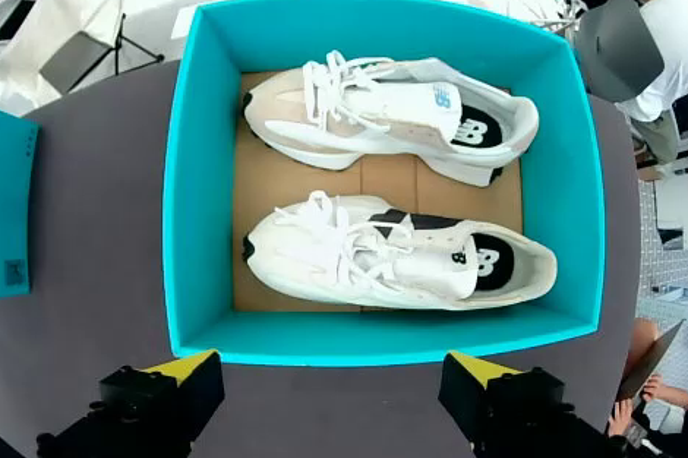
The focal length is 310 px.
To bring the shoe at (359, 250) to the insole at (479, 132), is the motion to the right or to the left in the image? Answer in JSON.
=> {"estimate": "right"}
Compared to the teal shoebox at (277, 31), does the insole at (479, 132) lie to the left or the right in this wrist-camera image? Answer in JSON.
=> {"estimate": "right"}
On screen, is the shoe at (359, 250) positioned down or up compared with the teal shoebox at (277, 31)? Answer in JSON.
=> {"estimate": "down"}
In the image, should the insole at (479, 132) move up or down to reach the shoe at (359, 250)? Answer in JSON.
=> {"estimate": "down"}
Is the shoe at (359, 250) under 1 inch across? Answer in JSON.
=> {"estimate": false}
